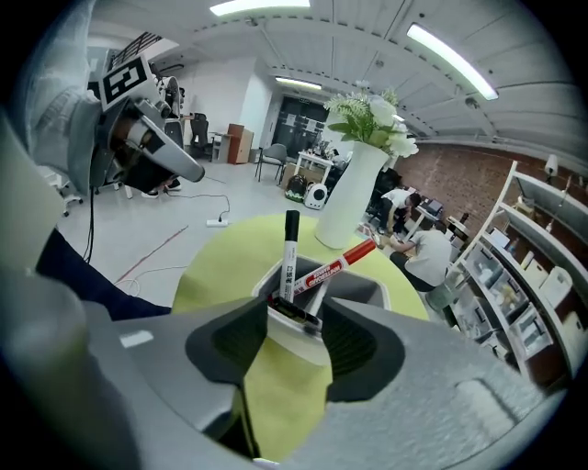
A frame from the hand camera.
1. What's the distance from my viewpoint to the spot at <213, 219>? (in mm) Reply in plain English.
From where the picture was taken, the spot at <213, 219> is about 1300 mm away.
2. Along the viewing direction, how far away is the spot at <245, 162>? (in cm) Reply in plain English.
The spot at <245, 162> sits 363.8 cm from the camera.
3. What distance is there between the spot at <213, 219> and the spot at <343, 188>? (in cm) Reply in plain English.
Measured point to point, the spot at <213, 219> and the spot at <343, 188> are 138.0 cm apart.
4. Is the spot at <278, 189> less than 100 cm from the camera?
No.
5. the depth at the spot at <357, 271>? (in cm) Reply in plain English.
The range from the camera to the spot at <357, 271> is 28.4 cm.
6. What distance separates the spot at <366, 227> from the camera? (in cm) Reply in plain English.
In camera coordinates, the spot at <366, 227> has a depth of 227.6 cm.
